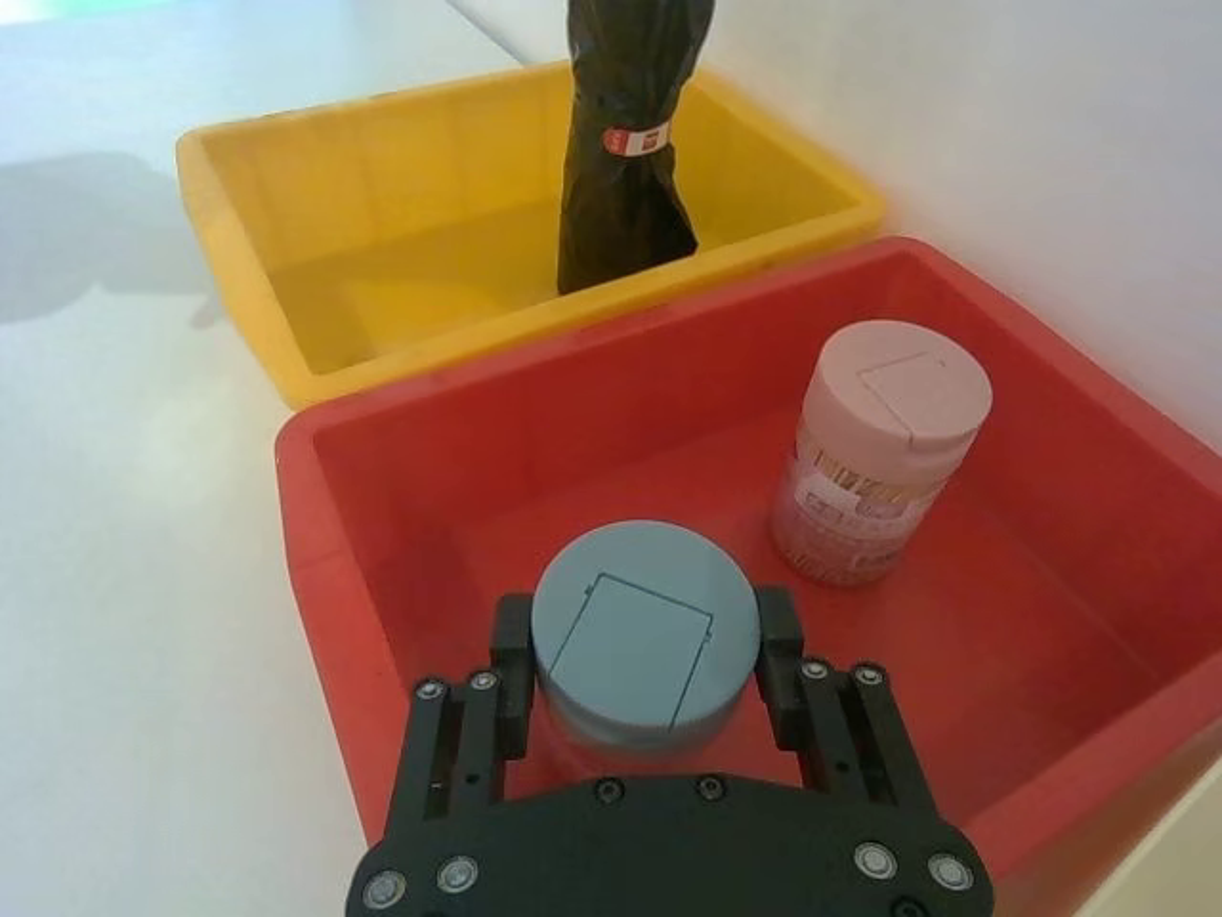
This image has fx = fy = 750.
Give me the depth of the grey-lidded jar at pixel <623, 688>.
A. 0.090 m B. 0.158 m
B.
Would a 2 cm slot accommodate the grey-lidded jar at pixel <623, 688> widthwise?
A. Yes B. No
B.
